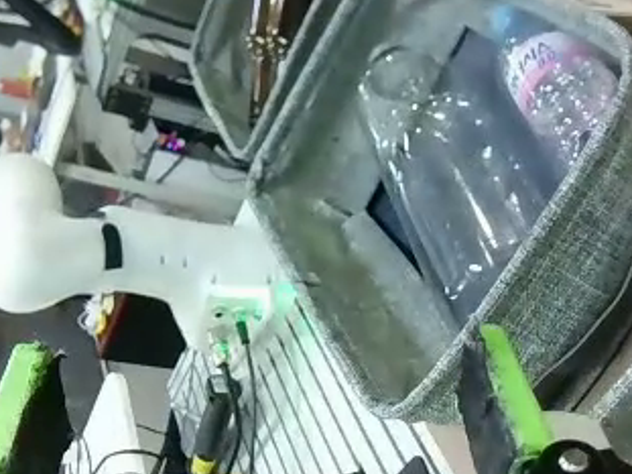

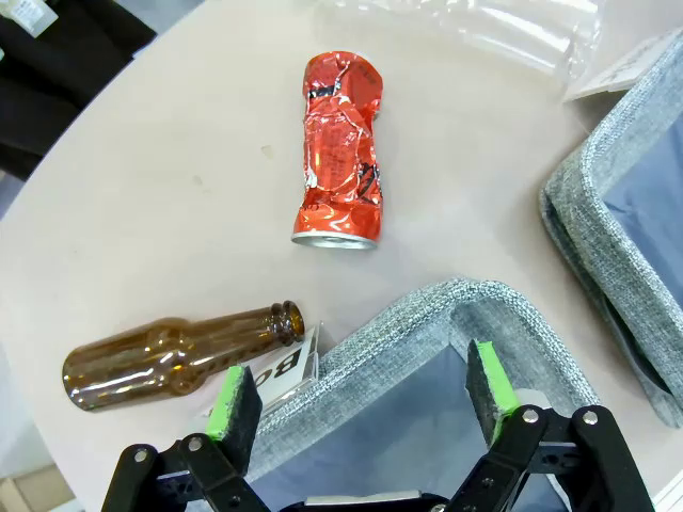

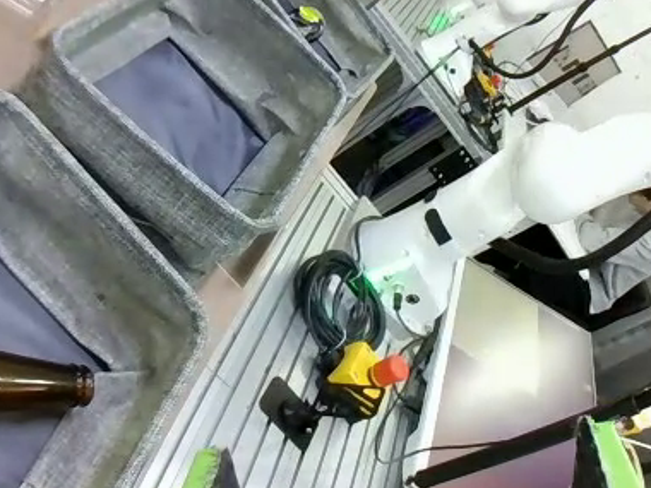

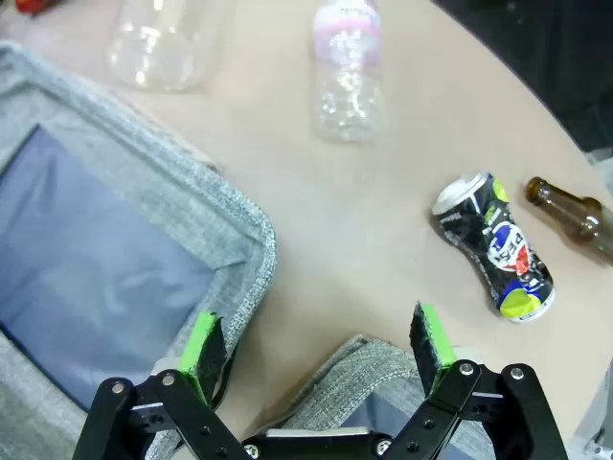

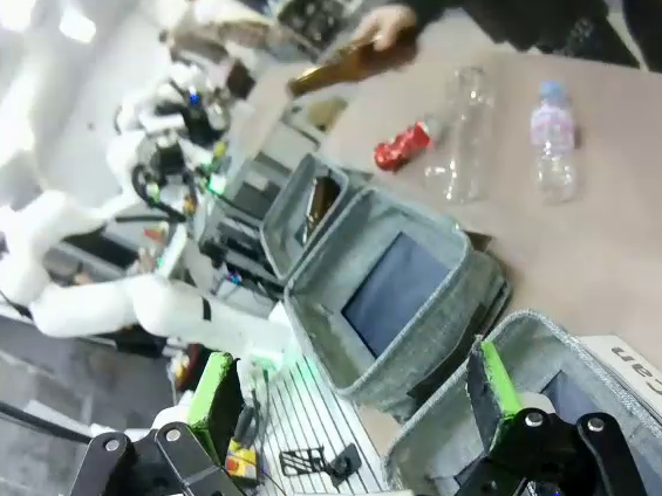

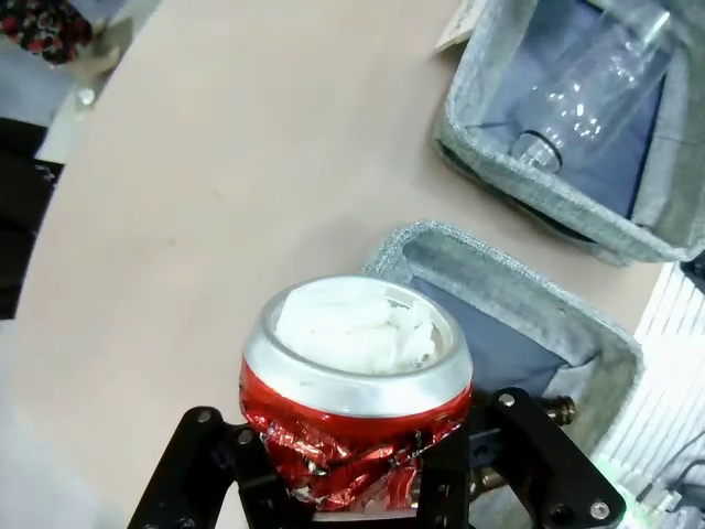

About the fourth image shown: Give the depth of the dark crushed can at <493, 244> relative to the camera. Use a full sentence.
The estimated depth of the dark crushed can at <493, 244> from the camera is 24.1 cm.
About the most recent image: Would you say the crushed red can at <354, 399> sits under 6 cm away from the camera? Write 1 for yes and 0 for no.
0
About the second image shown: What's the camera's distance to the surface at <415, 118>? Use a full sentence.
From the lens, the surface at <415, 118> is about 25.5 cm away.
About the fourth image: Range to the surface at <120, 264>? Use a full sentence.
The camera is separated from the surface at <120, 264> by 23.7 cm.
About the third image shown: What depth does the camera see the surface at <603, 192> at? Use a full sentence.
From the lens, the surface at <603, 192> is about 78.3 cm away.
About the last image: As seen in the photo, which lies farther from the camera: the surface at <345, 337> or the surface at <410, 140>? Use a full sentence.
Comparing the surface at <345, 337> with the surface at <410, 140>, the object at greater depth is the surface at <410, 140>.
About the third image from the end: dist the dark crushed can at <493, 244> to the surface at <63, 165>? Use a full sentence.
The Euclidean distance from the dark crushed can at <493, 244> to the surface at <63, 165> measures 35.2 cm.
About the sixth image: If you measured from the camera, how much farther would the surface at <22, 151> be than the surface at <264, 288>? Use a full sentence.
Behind the surface at <264, 288>, at a greater camera distance, sits the surface at <22, 151>, by 24.6 cm.
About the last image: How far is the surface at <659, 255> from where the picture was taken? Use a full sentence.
Looking through the camera, the surface at <659, 255> is about 22.8 cm away.
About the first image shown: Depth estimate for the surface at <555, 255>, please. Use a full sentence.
Looking through the camera, the surface at <555, 255> is about 31.9 cm away.
